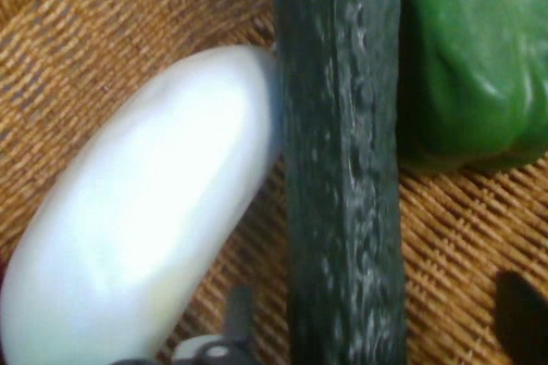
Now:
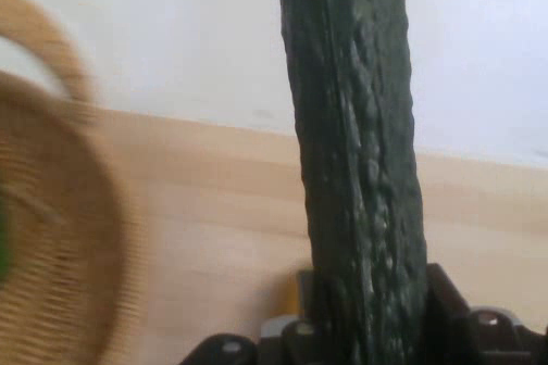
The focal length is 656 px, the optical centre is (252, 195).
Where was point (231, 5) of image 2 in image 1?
out of view
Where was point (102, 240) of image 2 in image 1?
out of view
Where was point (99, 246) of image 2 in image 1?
out of view
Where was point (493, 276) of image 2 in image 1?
out of view
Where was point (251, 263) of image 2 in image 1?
out of view
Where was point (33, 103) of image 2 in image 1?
out of view
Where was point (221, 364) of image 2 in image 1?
on the gripper
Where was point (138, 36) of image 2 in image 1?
out of view
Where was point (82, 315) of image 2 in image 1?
out of view
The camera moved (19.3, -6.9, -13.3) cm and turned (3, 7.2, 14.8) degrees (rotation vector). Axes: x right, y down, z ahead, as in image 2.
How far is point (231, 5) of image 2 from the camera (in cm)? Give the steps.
Match in image 1: out of view, so can't triangulate
Depth by eye ~ 46.8 cm
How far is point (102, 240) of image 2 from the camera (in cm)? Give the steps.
Match in image 1: out of view, so can't triangulate
Depth by eye ~ 35.5 cm
